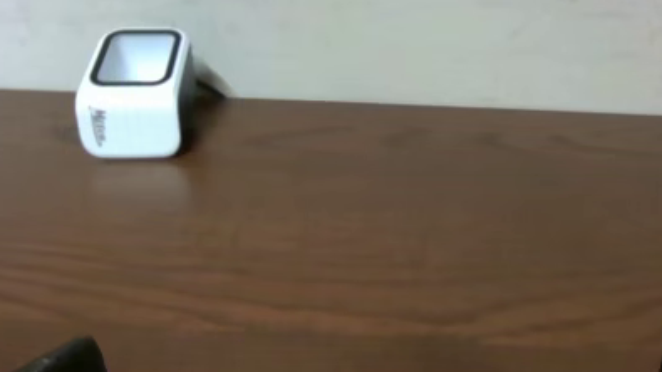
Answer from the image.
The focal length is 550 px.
Range to the point at x=314, y=144 (metres)? Number only. 0.516
Range to the point at x=133, y=196 (metres)? Number only. 0.449
Figure out whether the point at x=612, y=277 or the point at x=496, y=133 is nearer the camera. point at x=612, y=277
What's the depth to the point at x=118, y=267 (metres)? Number only. 0.374
How far is the point at x=46, y=206 from where the picture was taken (metres)? Number only. 0.437
If you stretched a string from the point at x=133, y=196 straight to the point at x=46, y=206, how long would it be (metres)? Number only. 0.063
What's the distance to the point at x=451, y=104 from the camera position (metres)? Number only. 0.585
Estimate the distance that separates the point at x=314, y=144 and the point at x=612, y=277. [metres] Number only. 0.282
